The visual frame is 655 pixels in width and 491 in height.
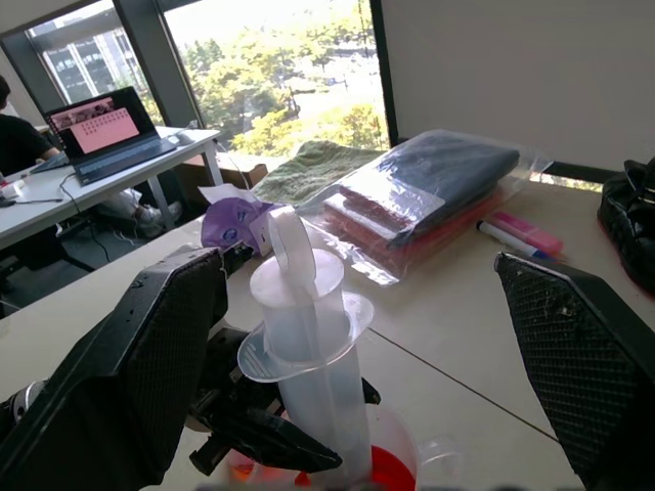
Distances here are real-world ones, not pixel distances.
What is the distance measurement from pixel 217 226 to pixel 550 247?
471 mm

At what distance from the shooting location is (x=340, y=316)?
195mm

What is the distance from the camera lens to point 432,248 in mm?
534

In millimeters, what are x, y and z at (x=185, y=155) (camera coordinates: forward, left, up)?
(1483, 503, 329)

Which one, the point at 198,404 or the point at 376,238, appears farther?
the point at 376,238

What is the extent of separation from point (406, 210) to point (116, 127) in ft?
4.633

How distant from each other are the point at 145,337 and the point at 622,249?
0.501m

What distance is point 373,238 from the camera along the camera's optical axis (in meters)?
0.536

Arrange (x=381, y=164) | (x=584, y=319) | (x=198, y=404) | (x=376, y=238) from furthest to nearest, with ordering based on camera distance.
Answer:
(x=381, y=164), (x=376, y=238), (x=198, y=404), (x=584, y=319)

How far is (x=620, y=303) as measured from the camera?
0.067 meters

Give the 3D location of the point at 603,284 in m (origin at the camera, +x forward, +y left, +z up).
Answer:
(0.071, -0.050, -0.007)

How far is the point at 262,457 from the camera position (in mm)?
225

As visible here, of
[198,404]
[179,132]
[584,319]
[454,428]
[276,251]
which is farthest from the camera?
[179,132]

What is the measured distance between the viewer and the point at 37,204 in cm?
127.2

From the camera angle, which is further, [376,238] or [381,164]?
[381,164]

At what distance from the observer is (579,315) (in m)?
0.069

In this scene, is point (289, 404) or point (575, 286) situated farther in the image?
point (289, 404)

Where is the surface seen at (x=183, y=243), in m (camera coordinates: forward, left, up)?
(0.723, 0.248, 0.002)

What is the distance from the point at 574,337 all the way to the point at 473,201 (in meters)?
0.521

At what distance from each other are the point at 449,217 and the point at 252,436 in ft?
1.327

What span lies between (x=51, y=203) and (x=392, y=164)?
1.139m

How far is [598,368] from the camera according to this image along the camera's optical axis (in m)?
0.065

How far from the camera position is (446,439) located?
0.327 metres
